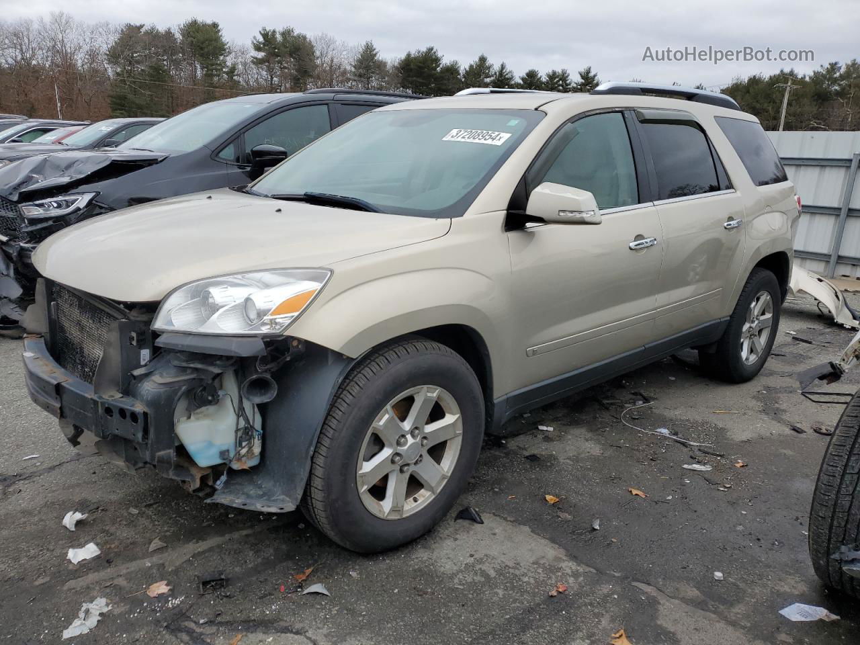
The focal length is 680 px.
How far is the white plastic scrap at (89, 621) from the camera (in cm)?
232.6
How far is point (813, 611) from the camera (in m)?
2.500
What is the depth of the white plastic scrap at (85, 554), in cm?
268.8
